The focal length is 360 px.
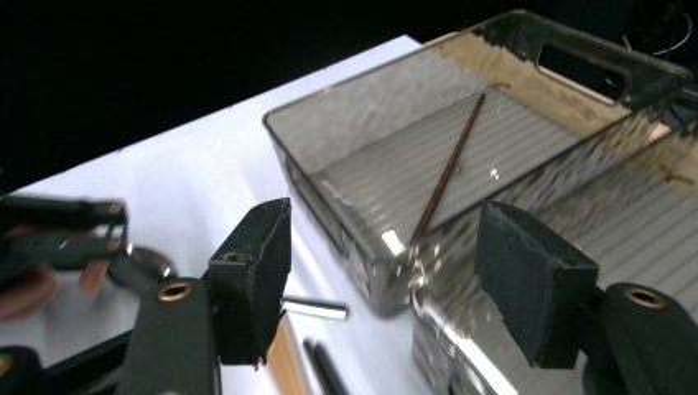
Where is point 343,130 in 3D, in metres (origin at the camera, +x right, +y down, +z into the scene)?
(-0.005, -0.058, 0.314)

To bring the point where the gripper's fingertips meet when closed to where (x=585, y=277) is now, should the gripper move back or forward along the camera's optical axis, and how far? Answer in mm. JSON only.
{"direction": "back", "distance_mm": 46}

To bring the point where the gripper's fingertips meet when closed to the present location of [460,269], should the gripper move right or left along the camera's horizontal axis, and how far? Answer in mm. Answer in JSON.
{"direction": "right", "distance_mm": 45}

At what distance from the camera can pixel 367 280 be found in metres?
0.202

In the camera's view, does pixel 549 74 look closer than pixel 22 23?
Yes

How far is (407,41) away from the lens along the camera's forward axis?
0.457 meters

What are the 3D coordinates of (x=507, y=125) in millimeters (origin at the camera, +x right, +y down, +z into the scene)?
(150, -67, 336)

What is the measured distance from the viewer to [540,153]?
1.009 feet

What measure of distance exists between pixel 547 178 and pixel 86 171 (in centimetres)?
41.8

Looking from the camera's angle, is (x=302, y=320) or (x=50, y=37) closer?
(x=302, y=320)

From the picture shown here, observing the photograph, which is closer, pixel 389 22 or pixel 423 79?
pixel 423 79

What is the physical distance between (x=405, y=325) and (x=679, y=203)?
0.221 meters

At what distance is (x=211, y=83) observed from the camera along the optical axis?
2.424 feet

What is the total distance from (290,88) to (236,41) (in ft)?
1.291

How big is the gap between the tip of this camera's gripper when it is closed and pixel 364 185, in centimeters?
19.7

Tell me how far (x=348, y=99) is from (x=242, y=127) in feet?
0.475

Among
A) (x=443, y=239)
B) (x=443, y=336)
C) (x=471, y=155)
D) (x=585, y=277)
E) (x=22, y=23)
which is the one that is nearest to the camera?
(x=585, y=277)

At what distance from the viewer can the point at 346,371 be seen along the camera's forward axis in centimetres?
21.3

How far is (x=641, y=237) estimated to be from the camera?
0.245 metres

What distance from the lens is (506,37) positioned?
0.345 metres

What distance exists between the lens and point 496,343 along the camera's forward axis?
211mm

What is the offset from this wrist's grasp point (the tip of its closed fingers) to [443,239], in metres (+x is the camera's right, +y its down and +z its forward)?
(0.041, 0.015, 0.075)

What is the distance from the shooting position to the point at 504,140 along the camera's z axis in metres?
0.323

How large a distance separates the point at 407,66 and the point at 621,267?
0.217 m

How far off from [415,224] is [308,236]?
0.084m

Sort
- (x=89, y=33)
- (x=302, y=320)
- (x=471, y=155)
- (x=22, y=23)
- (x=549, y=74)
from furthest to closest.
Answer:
(x=89, y=33) → (x=22, y=23) → (x=549, y=74) → (x=471, y=155) → (x=302, y=320)

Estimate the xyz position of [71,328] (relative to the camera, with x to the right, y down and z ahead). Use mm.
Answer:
(-198, 94, 254)
